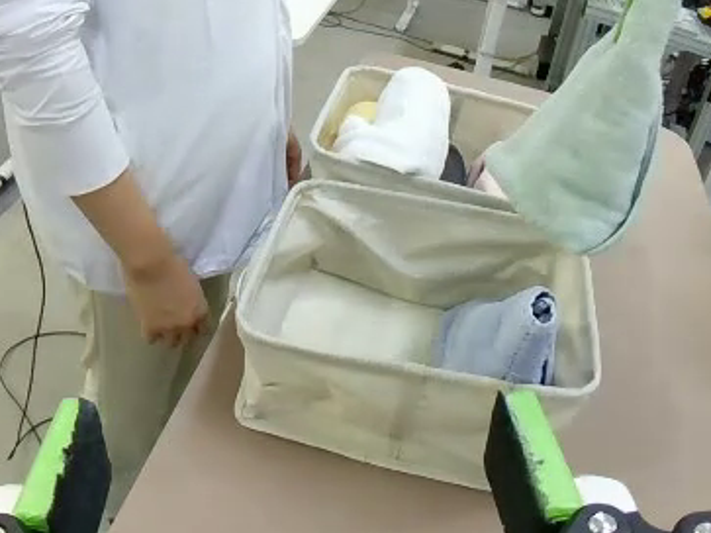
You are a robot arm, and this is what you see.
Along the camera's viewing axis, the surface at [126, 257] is 710 millimeters out.
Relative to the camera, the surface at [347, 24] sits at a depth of 3496 millimeters.
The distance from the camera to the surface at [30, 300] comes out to 1725 millimeters.
